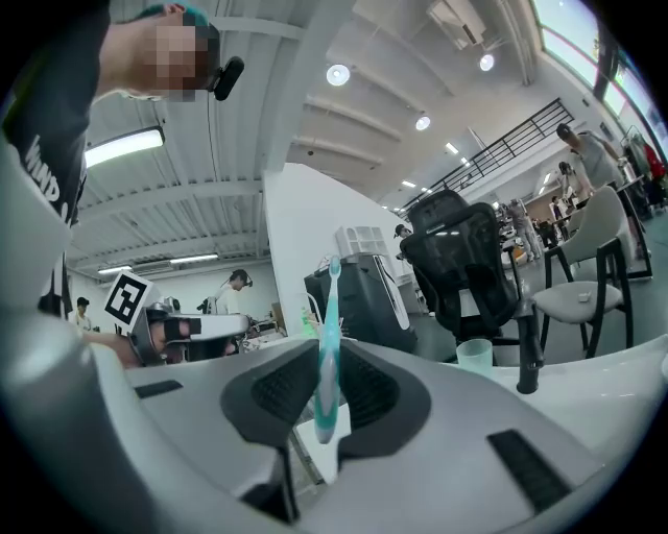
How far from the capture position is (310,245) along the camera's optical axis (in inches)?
101.69

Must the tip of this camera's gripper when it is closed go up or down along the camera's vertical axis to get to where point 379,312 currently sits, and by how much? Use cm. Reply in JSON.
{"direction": "down", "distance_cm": 33.1}

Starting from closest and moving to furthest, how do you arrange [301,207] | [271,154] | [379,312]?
1. [379,312]
2. [271,154]
3. [301,207]

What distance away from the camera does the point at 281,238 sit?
1545 millimetres

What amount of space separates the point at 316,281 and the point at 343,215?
189.9cm

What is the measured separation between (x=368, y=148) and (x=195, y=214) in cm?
630.2

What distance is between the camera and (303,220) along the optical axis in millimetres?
2669

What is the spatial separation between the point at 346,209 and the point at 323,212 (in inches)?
22.63

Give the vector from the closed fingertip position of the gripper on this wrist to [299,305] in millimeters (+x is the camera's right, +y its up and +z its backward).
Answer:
(-307, -317, -1294)

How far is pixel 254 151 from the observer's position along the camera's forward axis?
157.1 cm

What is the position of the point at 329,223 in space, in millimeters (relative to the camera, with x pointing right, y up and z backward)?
(-77, 774, -2919)

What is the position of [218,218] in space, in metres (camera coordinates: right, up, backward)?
(-2.207, 0.890, -2.587)

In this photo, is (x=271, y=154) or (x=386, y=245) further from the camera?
(x=386, y=245)

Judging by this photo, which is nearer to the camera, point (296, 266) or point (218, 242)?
point (296, 266)

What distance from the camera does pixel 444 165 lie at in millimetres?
4665

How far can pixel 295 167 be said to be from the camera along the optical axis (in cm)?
306.2

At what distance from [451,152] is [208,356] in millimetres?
7364

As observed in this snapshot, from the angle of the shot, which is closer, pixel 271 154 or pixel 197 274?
pixel 271 154

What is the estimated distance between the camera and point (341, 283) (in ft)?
4.374

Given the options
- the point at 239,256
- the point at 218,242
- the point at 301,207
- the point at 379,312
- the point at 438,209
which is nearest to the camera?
the point at 438,209

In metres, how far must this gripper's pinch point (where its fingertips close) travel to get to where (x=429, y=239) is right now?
0.808

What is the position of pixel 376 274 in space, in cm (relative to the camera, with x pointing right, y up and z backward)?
(37.3, -8.9, -134.1)

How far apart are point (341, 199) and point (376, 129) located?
4.009 m

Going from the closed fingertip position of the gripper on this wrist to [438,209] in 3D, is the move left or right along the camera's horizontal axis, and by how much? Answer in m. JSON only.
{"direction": "right", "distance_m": 0.499}

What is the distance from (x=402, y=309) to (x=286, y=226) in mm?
1428

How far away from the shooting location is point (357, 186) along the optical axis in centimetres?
702.1

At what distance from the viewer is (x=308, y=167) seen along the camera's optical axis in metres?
3.224
